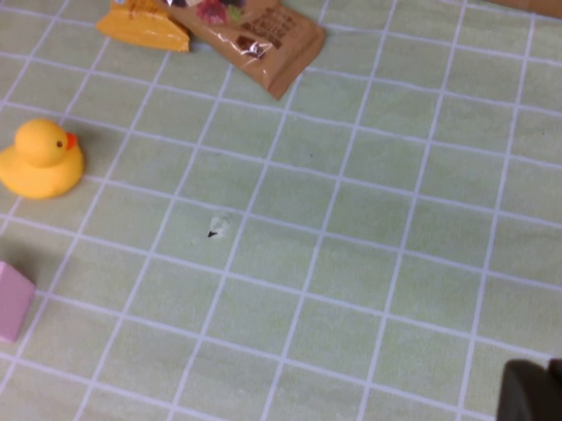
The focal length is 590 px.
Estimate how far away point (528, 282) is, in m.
0.331
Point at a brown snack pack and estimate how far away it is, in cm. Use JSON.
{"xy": [262, 36], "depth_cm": 40.0}
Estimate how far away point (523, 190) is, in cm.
35.5
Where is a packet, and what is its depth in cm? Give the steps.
Position in the image: (134, 21)
Endpoints: (104, 16), (186, 29)
Apparent size = √((186 − 104)² + (29 − 16)²) = 83 px
Real size ≈ 6.0 cm
Distance = focal length × real size / apparent size = 590 × 6.0 / 83 = 42.7 cm
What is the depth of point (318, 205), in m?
0.359
